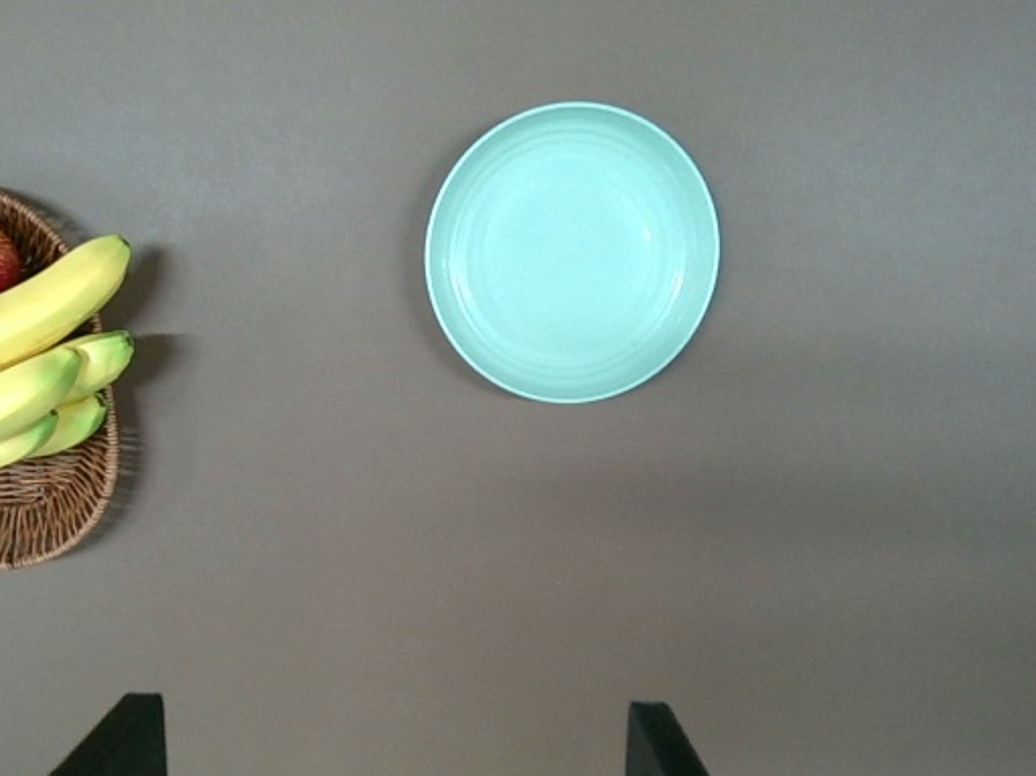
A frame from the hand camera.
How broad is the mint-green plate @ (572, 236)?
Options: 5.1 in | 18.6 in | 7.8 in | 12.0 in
7.8 in

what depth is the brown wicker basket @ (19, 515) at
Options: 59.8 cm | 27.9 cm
59.8 cm

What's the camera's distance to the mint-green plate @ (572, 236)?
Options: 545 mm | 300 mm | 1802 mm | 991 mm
545 mm

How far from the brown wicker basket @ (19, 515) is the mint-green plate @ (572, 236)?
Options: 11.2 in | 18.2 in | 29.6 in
18.2 in

